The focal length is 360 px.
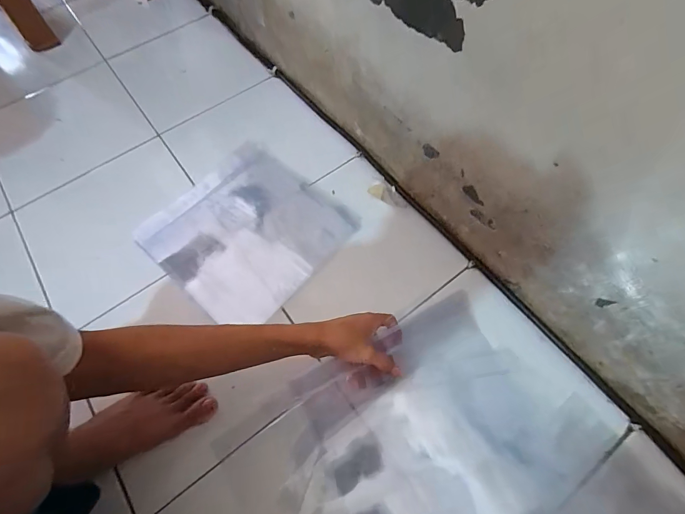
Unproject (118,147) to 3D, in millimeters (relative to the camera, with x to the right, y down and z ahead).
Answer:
(-454, -221, 724)

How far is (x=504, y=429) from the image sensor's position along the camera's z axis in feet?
1.581

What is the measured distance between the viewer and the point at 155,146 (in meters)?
0.729

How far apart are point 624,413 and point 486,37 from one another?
0.505m

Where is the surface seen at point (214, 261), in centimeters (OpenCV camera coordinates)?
(-21.5, 0.8, 60.2)

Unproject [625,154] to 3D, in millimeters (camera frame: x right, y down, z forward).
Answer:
(234, -84, 295)

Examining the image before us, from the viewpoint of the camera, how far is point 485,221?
0.514 meters

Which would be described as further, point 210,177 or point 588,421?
point 210,177

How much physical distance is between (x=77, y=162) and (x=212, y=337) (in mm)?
555

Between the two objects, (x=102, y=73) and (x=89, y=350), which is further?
(x=102, y=73)

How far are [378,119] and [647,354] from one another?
0.490 m

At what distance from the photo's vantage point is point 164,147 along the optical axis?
73.3 cm

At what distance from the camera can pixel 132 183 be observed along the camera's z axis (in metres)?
0.735

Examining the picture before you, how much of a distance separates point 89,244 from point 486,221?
0.744m

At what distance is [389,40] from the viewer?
46.7cm

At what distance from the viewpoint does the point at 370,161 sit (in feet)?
2.208

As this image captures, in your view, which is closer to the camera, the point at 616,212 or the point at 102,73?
the point at 616,212

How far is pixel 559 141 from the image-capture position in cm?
34.2

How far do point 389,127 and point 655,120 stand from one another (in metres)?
0.369

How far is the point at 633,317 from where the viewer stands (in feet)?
1.300

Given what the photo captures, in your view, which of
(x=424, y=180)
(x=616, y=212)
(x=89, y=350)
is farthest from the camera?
(x=424, y=180)

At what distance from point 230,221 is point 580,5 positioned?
1.747 feet

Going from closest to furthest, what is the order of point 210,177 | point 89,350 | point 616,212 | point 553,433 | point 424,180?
1. point 616,212
2. point 89,350
3. point 553,433
4. point 424,180
5. point 210,177
